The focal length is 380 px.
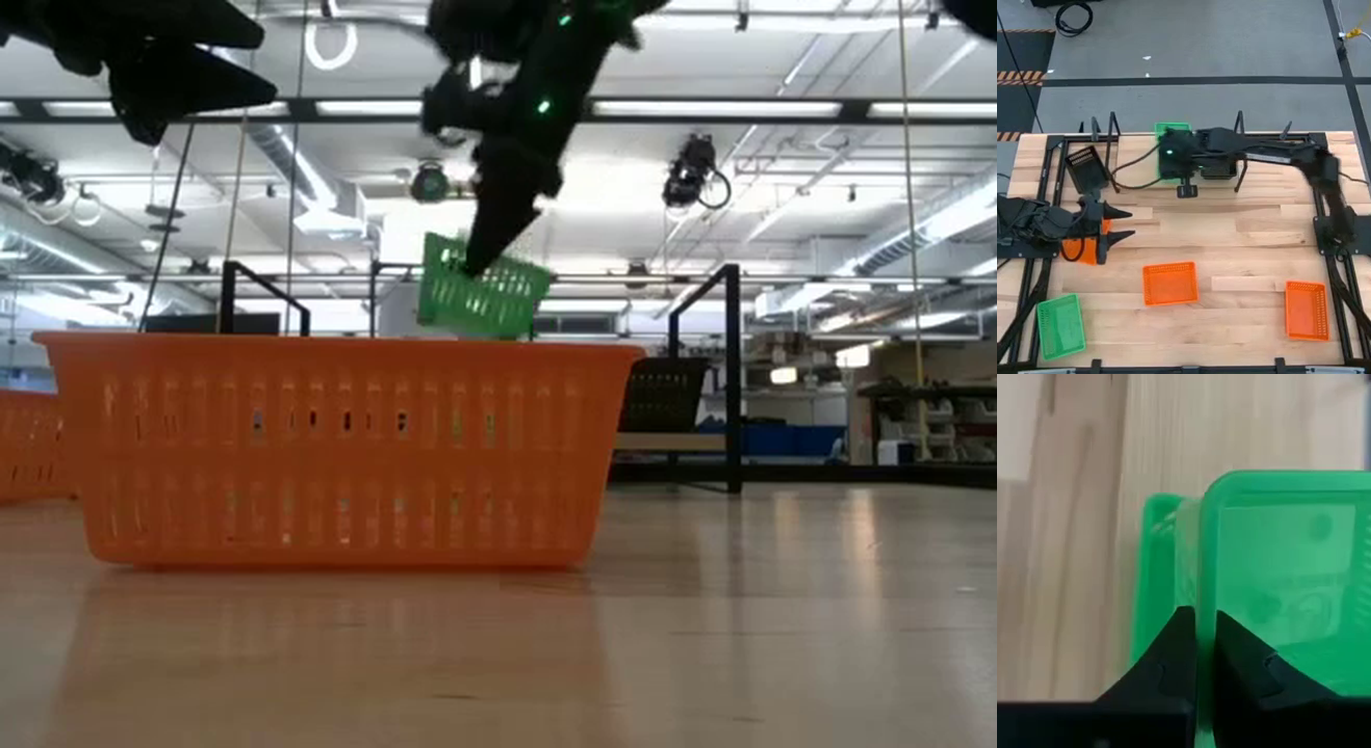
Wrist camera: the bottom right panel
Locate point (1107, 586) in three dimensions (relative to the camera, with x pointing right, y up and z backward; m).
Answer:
(-0.055, -0.018, -0.268)

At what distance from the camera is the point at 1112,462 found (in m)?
0.272

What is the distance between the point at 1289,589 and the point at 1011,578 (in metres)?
0.173

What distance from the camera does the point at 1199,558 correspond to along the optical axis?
84 mm

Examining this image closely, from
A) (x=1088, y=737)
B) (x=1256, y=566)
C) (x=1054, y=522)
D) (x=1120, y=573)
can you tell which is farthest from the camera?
(x=1054, y=522)

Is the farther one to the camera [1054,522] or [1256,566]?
[1054,522]

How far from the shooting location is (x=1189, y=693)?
0.061 m

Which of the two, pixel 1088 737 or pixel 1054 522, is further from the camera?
pixel 1054 522

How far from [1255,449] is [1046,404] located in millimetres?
148

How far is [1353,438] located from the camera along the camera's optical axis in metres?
0.302

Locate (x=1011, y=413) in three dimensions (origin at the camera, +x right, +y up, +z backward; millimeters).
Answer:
(-116, 99, -246)

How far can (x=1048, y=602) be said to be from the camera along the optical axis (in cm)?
25.2

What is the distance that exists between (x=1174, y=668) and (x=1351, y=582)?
0.536 feet

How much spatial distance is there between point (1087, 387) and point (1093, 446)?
43mm

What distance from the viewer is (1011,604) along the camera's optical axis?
243 mm

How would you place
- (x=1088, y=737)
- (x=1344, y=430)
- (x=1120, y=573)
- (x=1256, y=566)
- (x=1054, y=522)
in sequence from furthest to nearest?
(x=1344, y=430)
(x=1054, y=522)
(x=1120, y=573)
(x=1256, y=566)
(x=1088, y=737)

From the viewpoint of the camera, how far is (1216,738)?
8.5 centimetres

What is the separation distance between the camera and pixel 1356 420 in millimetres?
303

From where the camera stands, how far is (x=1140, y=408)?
0.767 ft

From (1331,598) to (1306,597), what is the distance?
0.57 inches

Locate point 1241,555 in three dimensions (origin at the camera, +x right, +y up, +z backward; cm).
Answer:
(2.9, 0.3, -19.2)

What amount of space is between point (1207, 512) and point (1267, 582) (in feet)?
0.401

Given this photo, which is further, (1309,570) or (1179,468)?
(1179,468)
